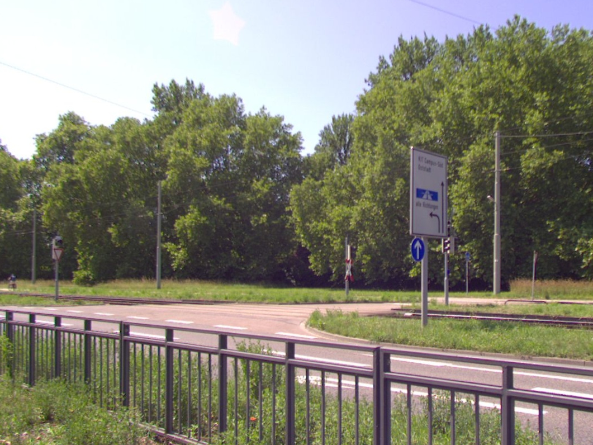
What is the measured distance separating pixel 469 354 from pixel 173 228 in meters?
55.7

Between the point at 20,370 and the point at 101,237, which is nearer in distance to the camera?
the point at 20,370

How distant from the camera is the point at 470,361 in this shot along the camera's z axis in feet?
33.9

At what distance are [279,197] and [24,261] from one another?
4133 cm

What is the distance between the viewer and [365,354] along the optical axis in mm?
11400

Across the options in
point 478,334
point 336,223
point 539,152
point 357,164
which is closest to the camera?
point 478,334

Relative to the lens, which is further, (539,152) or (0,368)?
(539,152)

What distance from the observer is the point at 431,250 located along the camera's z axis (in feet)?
144

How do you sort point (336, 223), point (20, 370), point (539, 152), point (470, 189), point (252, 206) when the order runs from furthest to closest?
point (252, 206), point (336, 223), point (470, 189), point (539, 152), point (20, 370)

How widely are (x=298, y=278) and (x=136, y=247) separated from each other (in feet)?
63.3

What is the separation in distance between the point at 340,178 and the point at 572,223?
22140 millimetres

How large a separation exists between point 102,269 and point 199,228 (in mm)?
15162

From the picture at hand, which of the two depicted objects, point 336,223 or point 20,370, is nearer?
point 20,370

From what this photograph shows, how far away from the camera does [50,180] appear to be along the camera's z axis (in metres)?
72.6

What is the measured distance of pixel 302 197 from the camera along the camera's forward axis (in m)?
54.4

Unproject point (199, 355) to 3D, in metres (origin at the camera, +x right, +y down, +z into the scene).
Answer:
(-1.92, 2.59, 11.13)

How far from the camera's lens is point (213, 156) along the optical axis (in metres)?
74.1

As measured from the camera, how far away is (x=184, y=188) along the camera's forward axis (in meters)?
66.5

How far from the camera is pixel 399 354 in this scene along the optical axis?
11.6 metres

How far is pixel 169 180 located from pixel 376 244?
97.4 feet

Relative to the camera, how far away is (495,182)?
40.3 meters

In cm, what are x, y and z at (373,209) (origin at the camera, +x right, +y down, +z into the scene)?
(662, -110, 4780)

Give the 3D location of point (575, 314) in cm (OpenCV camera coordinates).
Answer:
(981, 311, 1866)
